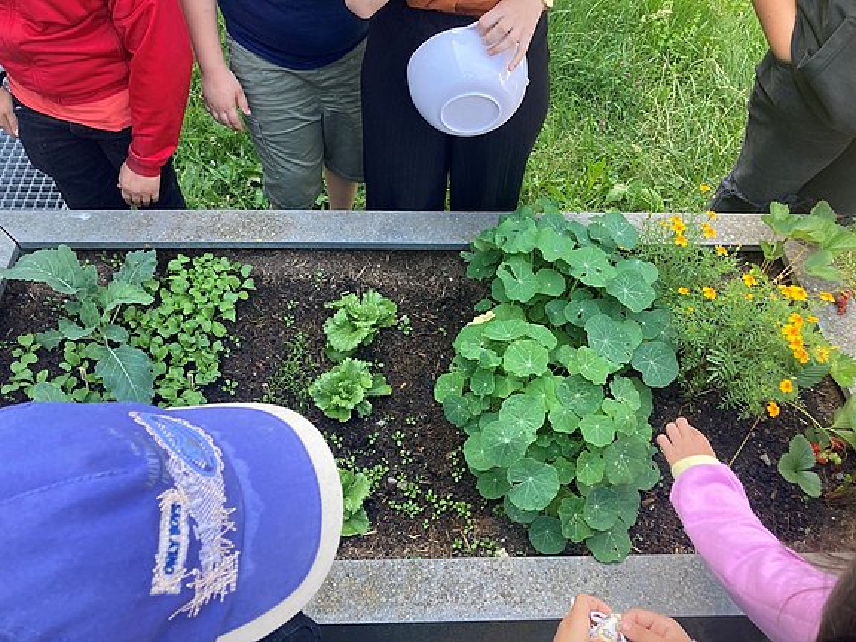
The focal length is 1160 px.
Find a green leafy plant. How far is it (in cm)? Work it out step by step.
Pixel: (562, 378)
Opposite edges: (553, 205), (565, 544)
Span in pixels = √((565 − 553)² + (544 − 205)²) = 339 px
Actual span ≈ 63.7 cm
Distance = focal length × actual span ÷ span in pixels = 1160 × 63.7 ÷ 339 = 218.0 cm
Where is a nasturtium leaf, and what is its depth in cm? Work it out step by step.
Pixel: (532, 483)
Opposite edges: (514, 462), (549, 504)
Span in pixels = √((549 − 514)² + (504 − 462)²) = 55 px
Actual span ≈ 9.6 cm
Distance = focal length × actual span ÷ span in pixels = 1160 × 9.6 ÷ 55 = 202.5 cm
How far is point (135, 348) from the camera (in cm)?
224.4
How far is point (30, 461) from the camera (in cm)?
137.6
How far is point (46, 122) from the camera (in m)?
2.265
